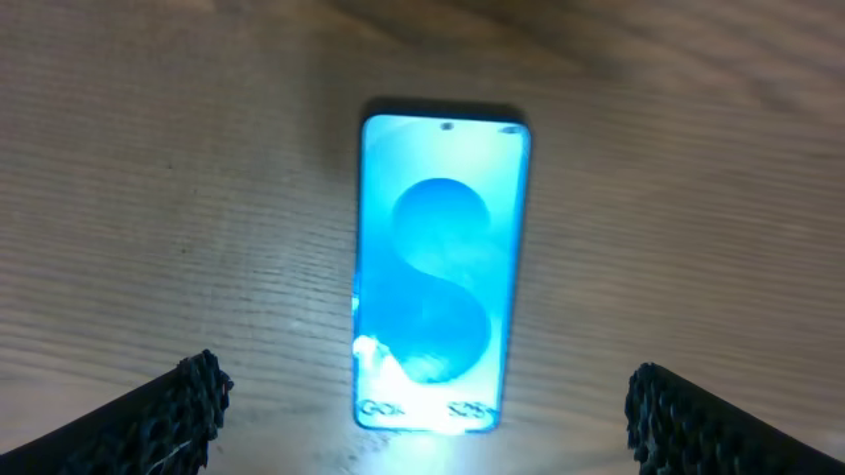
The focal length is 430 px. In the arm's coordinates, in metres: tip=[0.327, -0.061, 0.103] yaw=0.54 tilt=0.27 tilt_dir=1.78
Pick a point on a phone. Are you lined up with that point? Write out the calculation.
Phone: at (444, 264)
Where the gripper would land: (404, 265)
Gap right in the image ≈ 0.018 m
Gap up in the image ≈ -0.001 m
Image right, in the arm's axes = (cos(yaw), sin(yaw)) = (cos(0.54), sin(0.54)) = (0.858, 0.514)
Image up, in the arm's axes = (-sin(yaw), cos(yaw)) = (-0.514, 0.858)
Move = gap right × image right + gap up × image up = 0.018 × (0.858, 0.514) + (-0.001) × (-0.514, 0.858) = (0.016, 0.008) m
Target = tip + move = (0.327, -0.061) + (0.016, 0.008) = (0.343, -0.053) m
Distance to move = √(0.016² + 0.008²) = 0.018 m
Lined up (within 0.02 m)? 0.018 < 0.02, so yes
